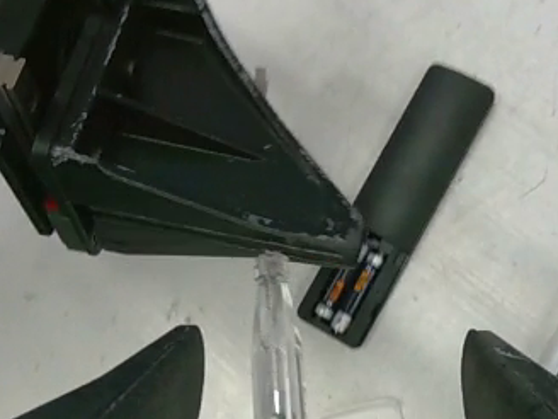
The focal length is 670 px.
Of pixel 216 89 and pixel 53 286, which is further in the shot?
pixel 53 286

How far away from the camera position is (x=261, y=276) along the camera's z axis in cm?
19.0

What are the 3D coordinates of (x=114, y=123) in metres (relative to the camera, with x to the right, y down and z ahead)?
(-0.044, -0.023, 0.190)

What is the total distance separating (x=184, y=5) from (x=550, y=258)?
0.214 m

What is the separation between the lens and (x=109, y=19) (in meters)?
0.193

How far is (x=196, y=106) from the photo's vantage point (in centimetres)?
19.8

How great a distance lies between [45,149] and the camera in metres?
0.173

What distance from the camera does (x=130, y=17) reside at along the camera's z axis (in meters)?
0.197

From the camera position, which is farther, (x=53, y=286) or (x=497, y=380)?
(x=53, y=286)

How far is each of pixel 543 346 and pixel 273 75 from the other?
0.674 ft

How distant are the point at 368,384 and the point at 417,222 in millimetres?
85

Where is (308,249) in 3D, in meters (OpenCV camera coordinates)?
(0.009, 0.011, 0.185)

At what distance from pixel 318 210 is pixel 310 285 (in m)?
0.158

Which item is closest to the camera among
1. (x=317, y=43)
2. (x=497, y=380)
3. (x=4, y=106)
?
(x=497, y=380)

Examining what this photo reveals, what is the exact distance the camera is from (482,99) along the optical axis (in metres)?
0.334

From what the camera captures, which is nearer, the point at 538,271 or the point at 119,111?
the point at 119,111

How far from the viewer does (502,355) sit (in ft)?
0.391

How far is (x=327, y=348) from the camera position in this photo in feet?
1.111

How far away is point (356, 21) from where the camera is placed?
378 mm

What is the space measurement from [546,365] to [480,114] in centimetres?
12.7

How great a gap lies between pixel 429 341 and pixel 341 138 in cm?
11.8

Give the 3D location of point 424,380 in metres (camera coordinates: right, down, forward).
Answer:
(0.072, 0.084, 0.321)

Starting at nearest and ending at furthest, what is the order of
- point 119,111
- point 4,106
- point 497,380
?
point 497,380 < point 4,106 < point 119,111
